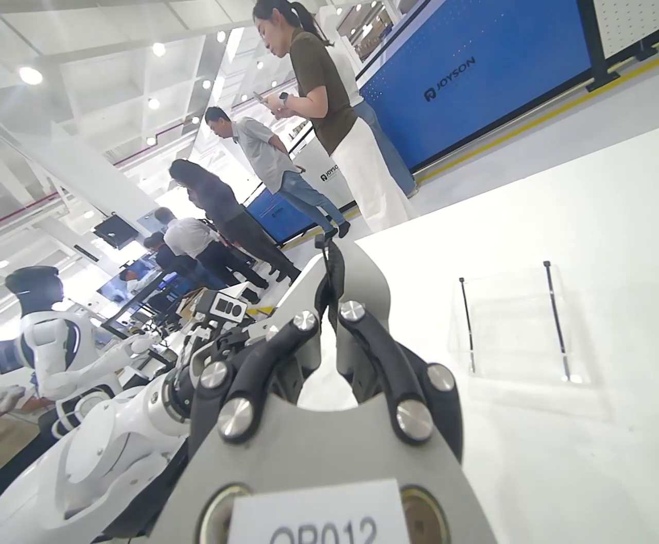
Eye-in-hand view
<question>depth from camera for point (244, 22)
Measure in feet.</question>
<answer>12.0 ft</answer>
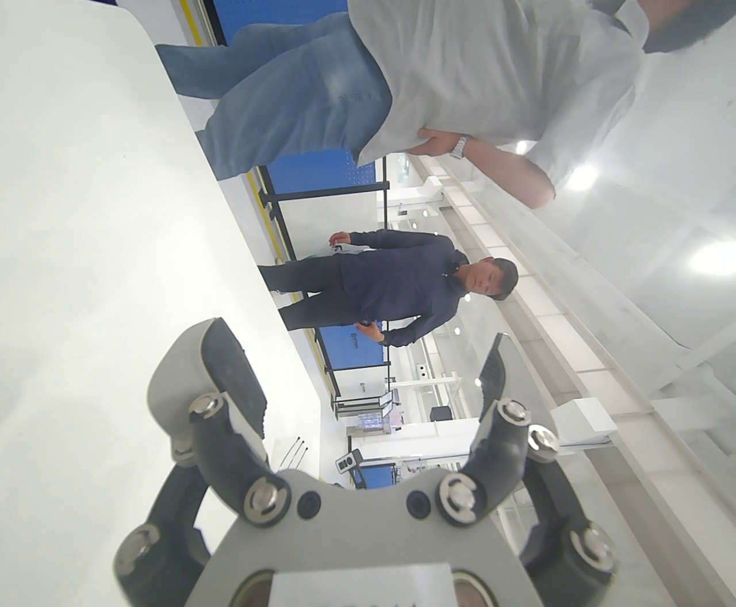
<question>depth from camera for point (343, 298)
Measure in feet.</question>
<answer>3.9 ft</answer>
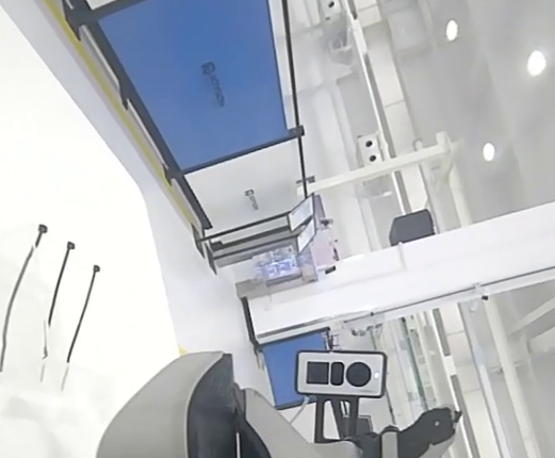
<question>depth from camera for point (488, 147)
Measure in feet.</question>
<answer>15.0 ft</answer>
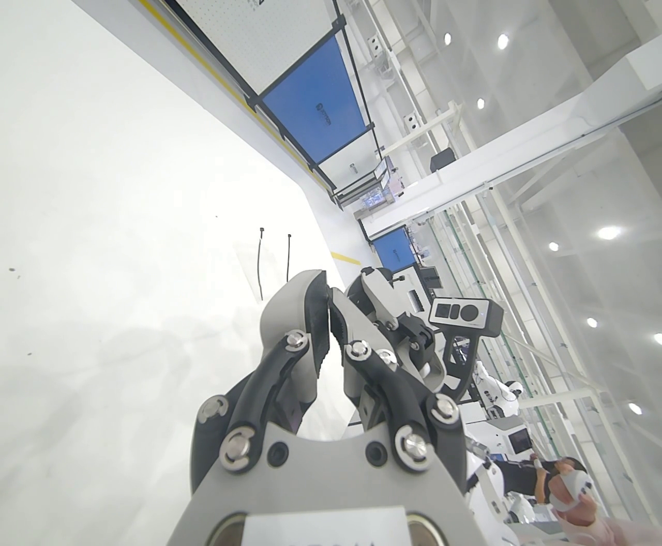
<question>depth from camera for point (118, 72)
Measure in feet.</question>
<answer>0.8 ft</answer>
